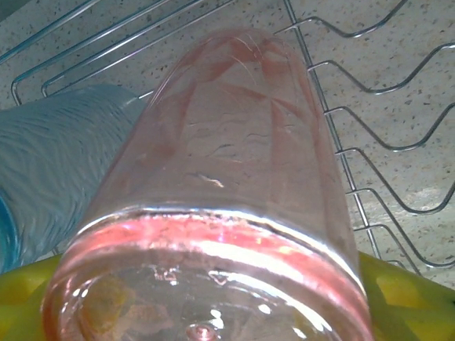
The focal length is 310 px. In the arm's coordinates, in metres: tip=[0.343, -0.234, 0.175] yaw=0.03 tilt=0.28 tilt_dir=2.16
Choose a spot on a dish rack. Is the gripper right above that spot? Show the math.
Dish rack: at (133, 25)
Going straight down, the gripper lands at: (208, 264)
Error right in the picture ~ -0.086 m
Error up in the picture ~ 0.097 m
Picture right, in the arm's axes = (cos(yaw), sin(yaw)) = (cos(0.03), sin(0.03)) = (1.000, 0.030)
Picture up, in the arm's axes = (-sin(yaw), cos(yaw)) = (-0.030, 1.000)
Move = error right * picture right + error up * picture up = -0.086 * (1.000, 0.030) + 0.097 * (-0.030, 1.000) = (-0.089, 0.094) m
Target = tip + move = (0.343, -0.234) + (-0.089, 0.094) = (0.254, -0.140) m
Distance to move = sqrt((-0.089)**2 + 0.094**2) = 0.129 m
Lined up (within 0.02 m)? 0.129 >= 0.02, so no
